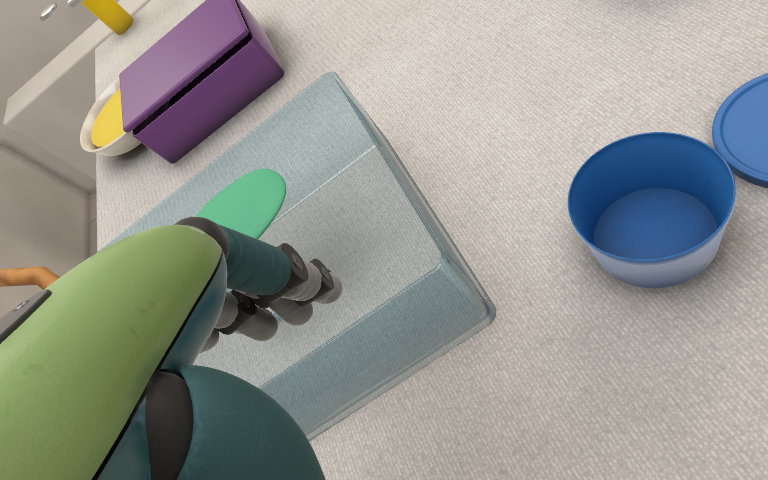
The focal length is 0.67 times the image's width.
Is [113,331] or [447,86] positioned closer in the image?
[113,331]

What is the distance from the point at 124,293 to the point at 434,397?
34.4 cm

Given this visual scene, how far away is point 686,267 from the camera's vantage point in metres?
0.335

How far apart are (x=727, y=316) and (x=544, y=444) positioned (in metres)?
0.147

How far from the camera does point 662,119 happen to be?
0.427m

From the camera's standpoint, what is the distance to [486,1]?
0.603 metres

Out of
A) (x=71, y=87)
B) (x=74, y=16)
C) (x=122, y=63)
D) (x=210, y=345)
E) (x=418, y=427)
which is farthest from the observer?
(x=74, y=16)

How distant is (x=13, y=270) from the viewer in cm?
43.2

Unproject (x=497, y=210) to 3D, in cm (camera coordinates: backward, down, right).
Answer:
(-46.3, -2.6, 10.1)

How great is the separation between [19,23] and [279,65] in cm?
176.5

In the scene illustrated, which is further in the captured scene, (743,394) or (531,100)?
(531,100)

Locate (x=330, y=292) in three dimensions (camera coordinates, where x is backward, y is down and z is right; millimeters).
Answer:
(-211, 21, -22)

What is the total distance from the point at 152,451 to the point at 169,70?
29.00 inches

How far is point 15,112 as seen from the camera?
1628mm

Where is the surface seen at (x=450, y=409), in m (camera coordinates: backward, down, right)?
(-0.400, 0.130, 0.051)

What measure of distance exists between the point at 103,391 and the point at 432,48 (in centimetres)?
59.4

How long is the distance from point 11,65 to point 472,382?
7.611 feet

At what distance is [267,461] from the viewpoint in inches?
3.77

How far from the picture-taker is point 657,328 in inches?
14.05

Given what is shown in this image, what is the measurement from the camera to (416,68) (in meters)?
0.607

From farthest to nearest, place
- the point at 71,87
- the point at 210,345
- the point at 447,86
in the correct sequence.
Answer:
the point at 71,87
the point at 447,86
the point at 210,345

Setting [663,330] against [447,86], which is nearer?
[663,330]

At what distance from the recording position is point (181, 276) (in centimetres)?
11.1
